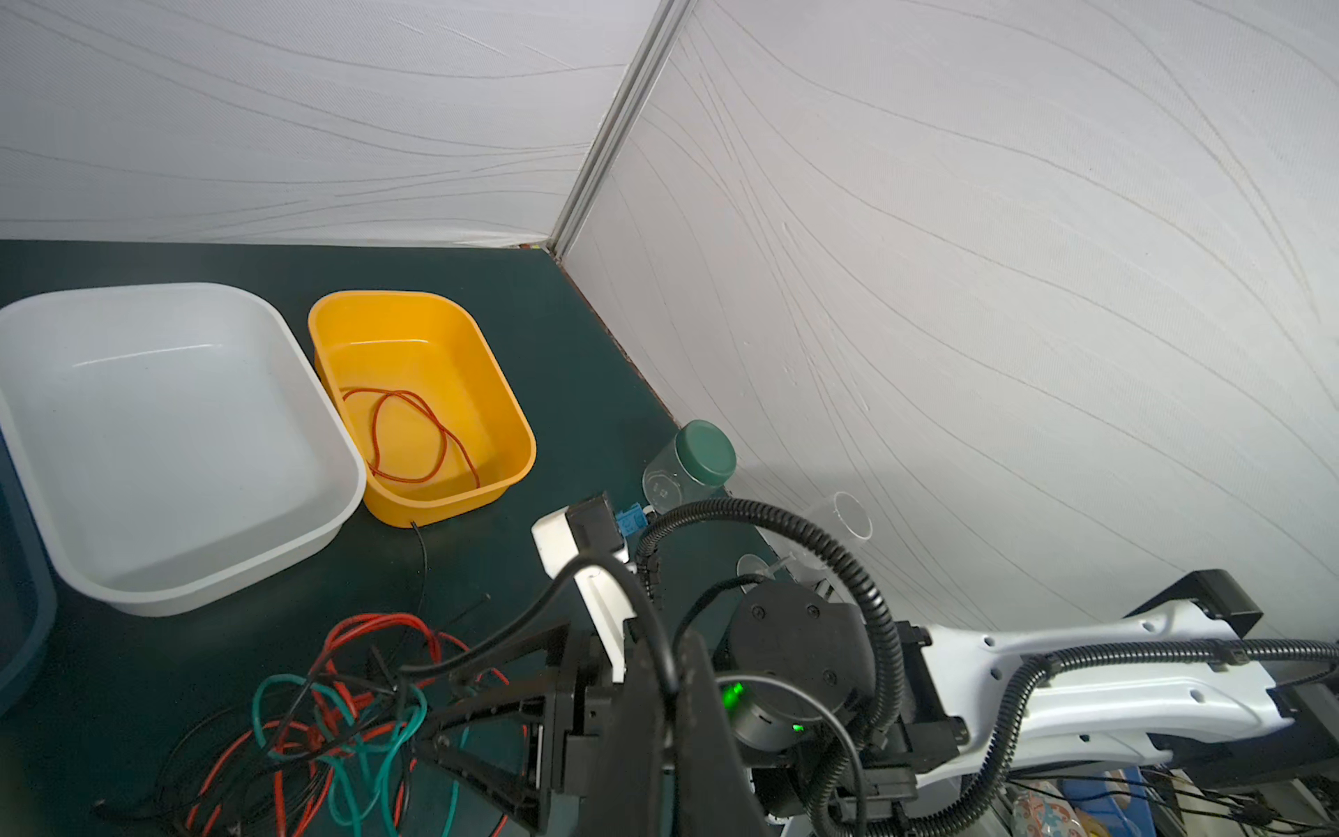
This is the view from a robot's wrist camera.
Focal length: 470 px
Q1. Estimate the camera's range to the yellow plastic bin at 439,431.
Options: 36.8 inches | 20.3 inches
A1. 20.3 inches

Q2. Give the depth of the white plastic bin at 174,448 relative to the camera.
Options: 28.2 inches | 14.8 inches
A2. 14.8 inches

